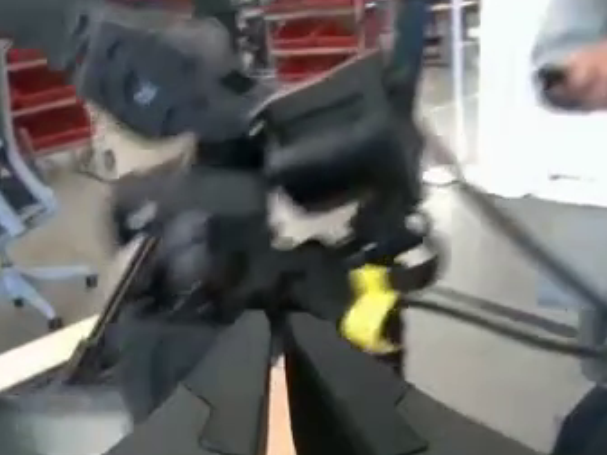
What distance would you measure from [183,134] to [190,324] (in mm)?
101

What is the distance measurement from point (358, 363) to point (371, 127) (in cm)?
21.0

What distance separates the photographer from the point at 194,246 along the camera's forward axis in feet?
0.724

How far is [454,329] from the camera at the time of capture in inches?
79.87

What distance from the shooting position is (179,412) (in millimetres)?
65

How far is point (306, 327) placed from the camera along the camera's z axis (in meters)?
0.098

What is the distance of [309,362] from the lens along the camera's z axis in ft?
0.279

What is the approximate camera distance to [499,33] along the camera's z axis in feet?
10.487

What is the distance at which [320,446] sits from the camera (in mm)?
81

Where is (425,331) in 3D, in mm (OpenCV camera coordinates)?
(400, 349, 2030)

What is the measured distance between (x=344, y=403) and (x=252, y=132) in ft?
0.731

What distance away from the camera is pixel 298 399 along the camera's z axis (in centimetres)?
9.1

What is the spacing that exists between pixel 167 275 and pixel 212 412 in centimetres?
15.9

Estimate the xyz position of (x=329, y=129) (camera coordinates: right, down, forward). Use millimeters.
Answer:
(11, -47, 284)

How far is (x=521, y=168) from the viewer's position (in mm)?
3322

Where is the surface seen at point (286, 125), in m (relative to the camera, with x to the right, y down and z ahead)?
(-0.009, -0.050, 0.288)

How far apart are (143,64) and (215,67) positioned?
0.116 feet
